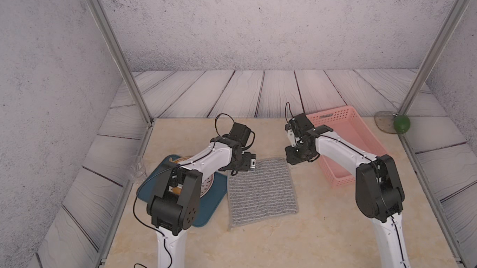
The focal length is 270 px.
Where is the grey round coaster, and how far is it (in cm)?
(385, 120), 122.9 cm
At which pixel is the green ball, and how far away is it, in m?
(402, 124), 1.164 m
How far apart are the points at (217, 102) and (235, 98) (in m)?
0.091
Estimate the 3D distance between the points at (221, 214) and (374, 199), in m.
0.545
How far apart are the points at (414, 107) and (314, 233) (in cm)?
73.5
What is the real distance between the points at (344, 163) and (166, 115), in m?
0.908
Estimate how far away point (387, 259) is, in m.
0.637
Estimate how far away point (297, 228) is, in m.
0.910
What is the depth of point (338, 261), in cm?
83.2
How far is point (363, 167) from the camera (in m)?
0.594
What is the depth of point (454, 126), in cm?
92.4
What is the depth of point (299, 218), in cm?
92.5
